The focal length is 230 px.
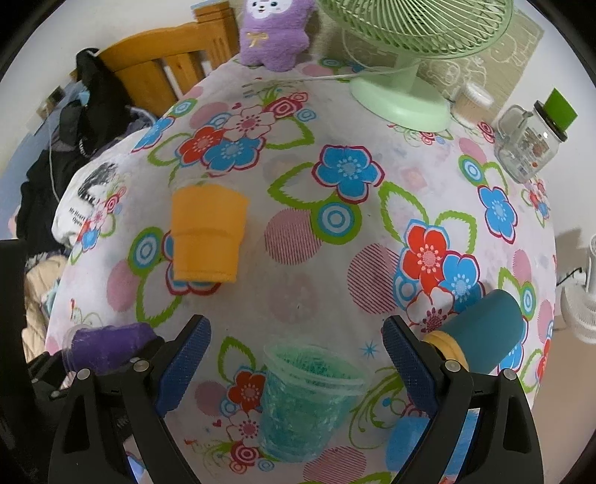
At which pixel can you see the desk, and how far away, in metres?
(298,283), 0.200 metres

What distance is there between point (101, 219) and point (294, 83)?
35.8 centimetres

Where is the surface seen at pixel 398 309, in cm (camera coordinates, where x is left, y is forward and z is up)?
(-9.2, 18.9, -4.9)

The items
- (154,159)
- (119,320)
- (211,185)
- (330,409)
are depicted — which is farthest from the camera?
(154,159)

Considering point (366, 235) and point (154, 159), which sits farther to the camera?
point (154, 159)

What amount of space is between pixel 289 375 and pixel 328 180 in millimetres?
189

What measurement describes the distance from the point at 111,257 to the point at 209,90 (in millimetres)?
311

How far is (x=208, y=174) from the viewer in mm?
241

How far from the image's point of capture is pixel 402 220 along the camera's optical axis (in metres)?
0.215

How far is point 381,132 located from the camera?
254 millimetres

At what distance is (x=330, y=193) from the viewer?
226 millimetres

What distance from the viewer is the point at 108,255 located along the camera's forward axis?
215 millimetres

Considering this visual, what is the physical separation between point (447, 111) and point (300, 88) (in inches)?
9.50

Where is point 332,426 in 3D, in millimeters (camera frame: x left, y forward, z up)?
(-23, 114, -109)

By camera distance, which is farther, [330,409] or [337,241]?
[337,241]

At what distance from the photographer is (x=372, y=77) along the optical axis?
0.266m

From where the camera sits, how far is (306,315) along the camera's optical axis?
191mm

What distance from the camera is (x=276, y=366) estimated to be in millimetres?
127
